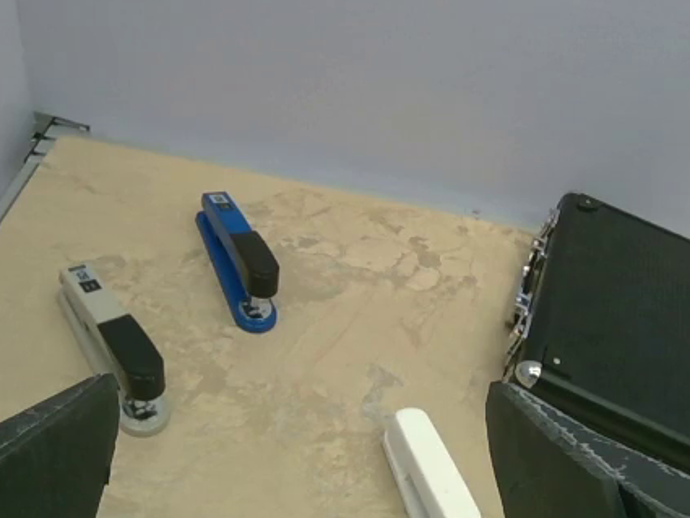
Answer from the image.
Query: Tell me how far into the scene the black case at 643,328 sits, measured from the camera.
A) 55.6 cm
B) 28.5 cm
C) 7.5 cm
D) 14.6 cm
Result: A) 55.6 cm
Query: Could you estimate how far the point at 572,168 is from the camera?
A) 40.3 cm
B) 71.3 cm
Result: B) 71.3 cm
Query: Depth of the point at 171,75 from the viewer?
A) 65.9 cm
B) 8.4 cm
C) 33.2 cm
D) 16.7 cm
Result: A) 65.9 cm
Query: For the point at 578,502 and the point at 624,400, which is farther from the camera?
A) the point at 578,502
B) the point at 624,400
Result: B) the point at 624,400
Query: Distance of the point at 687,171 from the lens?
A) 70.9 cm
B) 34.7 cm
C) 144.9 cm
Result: A) 70.9 cm
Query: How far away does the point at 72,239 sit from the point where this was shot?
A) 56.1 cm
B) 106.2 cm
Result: A) 56.1 cm
